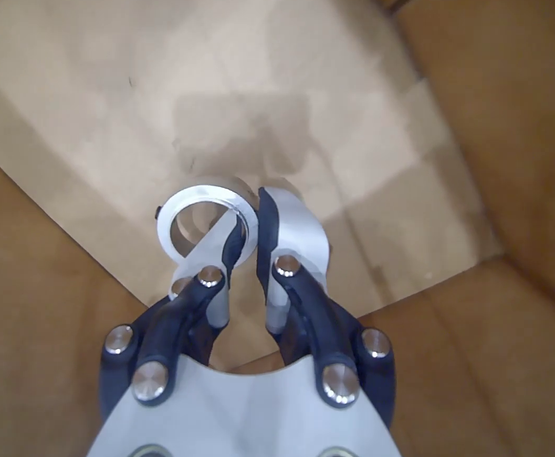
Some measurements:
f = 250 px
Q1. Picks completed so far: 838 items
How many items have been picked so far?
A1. So far, 838 items have been picked.

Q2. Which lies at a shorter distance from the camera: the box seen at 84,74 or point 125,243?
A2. box seen at 84,74

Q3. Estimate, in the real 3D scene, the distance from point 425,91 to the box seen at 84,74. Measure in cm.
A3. 16.9

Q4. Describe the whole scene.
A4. A two-fingered gripper with silver and dark parts reaches down into what looks like a brown cardboard box. A pale, silvery ring sits around or against its left finger. The rest of the box floor looks mostly empty, with some soft shadows on it.

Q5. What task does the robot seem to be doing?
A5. Picking an item from a box

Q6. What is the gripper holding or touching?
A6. A pale, silvery ring-shaped object

